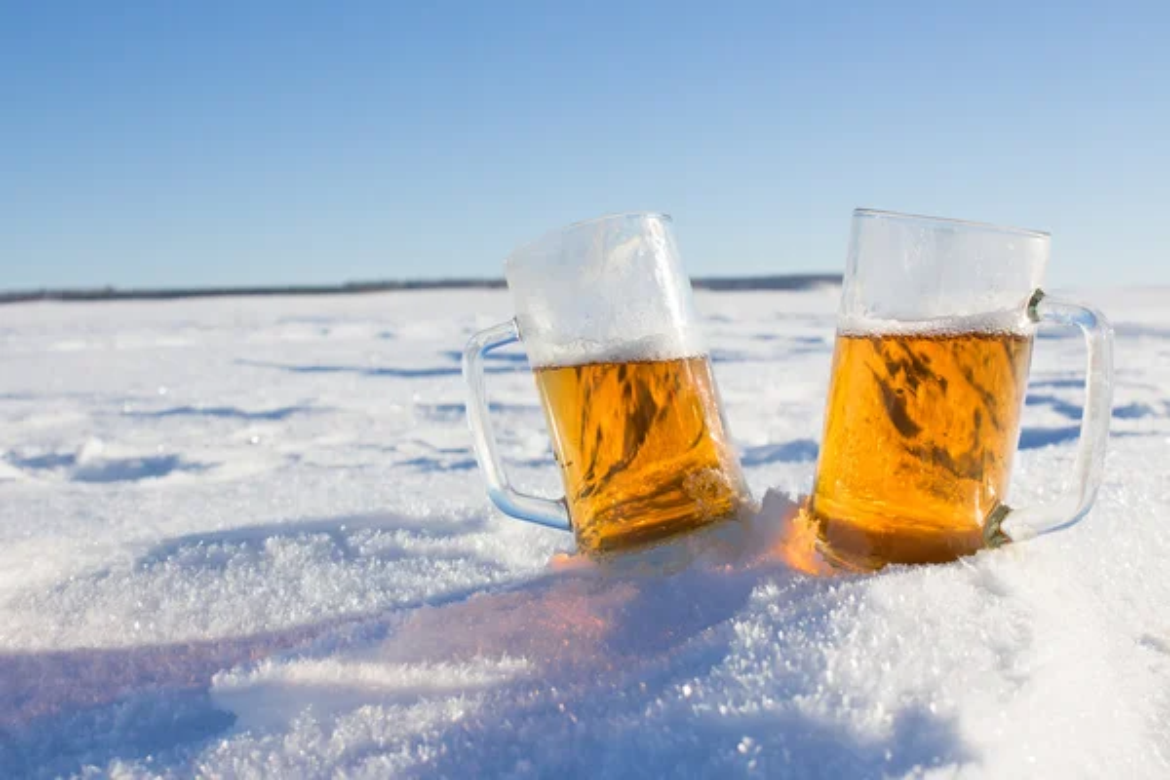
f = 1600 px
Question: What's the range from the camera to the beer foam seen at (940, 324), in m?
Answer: Looks like 0.670 meters.

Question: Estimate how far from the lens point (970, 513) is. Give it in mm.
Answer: Somewhere near 682 millimeters.

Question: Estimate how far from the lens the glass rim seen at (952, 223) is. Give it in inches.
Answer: It's roughly 26.1 inches from the lens.

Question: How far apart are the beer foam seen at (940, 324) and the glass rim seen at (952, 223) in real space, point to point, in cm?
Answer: About 4.2 centimeters apart.

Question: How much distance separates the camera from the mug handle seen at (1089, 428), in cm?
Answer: I'd say 70.5 centimeters.

